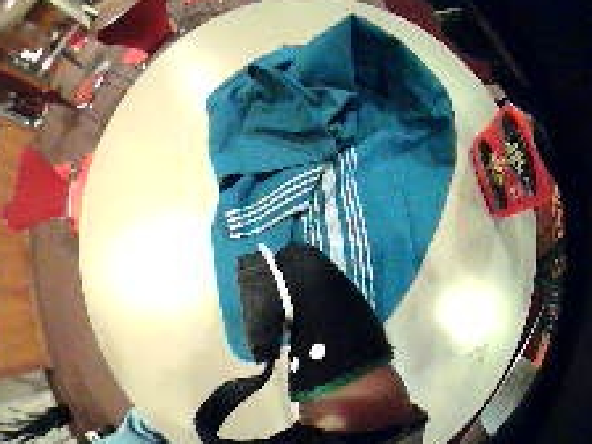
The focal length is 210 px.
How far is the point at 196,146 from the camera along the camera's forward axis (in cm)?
27.8

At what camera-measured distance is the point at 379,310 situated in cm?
21.5

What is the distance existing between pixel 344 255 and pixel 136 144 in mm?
394

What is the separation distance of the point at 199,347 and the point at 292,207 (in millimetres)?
223

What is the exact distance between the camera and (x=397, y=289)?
8.61 inches

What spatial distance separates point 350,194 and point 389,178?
0.050 metres

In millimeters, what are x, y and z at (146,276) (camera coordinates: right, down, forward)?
(-223, 83, 248)

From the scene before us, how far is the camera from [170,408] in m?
0.205

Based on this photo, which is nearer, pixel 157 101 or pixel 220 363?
pixel 220 363

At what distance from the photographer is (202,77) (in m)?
0.302

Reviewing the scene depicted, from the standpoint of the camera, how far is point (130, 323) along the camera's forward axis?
0.233m

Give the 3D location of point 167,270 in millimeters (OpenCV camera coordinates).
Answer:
(-179, 70, 247)

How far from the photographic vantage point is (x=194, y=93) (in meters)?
0.297

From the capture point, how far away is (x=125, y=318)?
23.5 cm

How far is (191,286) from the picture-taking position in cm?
24.2

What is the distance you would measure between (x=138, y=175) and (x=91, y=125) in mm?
2471

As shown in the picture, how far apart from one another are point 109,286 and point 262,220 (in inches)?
12.02

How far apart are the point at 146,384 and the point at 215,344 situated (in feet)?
0.577

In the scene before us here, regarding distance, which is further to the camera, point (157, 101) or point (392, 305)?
point (157, 101)

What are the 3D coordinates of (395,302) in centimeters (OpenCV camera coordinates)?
(11.3, 8.2, 21.6)
